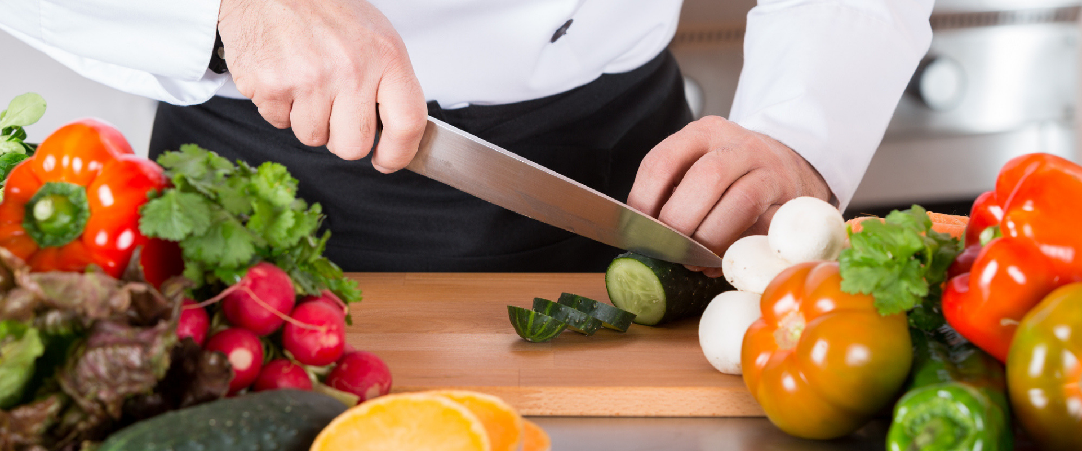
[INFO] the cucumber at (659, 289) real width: 4.1 cm
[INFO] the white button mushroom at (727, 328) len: 4.3 cm
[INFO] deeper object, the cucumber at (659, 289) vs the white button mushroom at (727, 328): the cucumber
